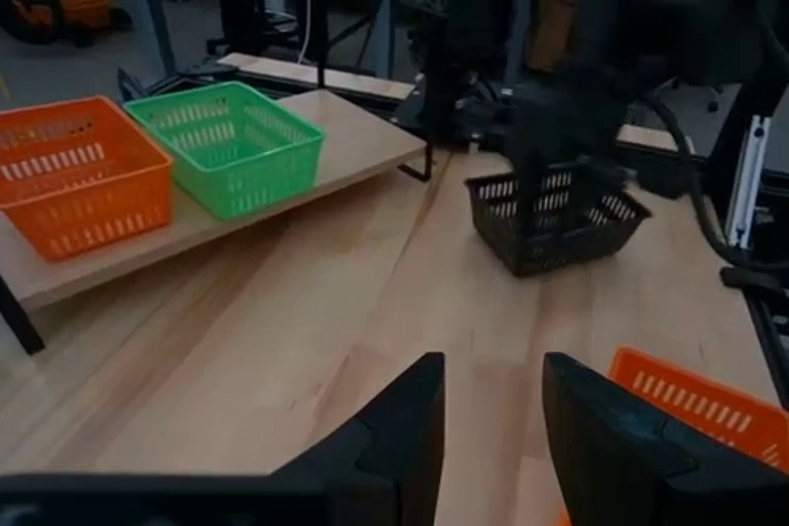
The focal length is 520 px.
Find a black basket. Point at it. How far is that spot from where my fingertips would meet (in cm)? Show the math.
Where the fingertips would meet: at (501, 380), depth ≈ 11.0 cm
Black basket: at (536, 252), depth ≈ 46.5 cm
Ahead = object depth - fingertip depth = 46.5 - 11.0 = 35.5 cm
Right of the fingertips ≈ 6.5 cm
Down from the fingertips ≈ -5.3 cm
Total distance = √(ahead² + right² + down²) = √(35.5² + 6.5² + (-5.3)²) = 36.5 cm
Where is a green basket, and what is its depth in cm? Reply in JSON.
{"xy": [240, 176], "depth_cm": 41.1}
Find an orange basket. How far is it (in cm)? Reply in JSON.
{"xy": [67, 167], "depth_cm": 45.3}
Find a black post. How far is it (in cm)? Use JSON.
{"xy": [32, 343], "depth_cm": 35.6}
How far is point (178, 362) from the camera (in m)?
0.371
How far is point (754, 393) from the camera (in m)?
0.411
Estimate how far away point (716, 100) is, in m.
3.539
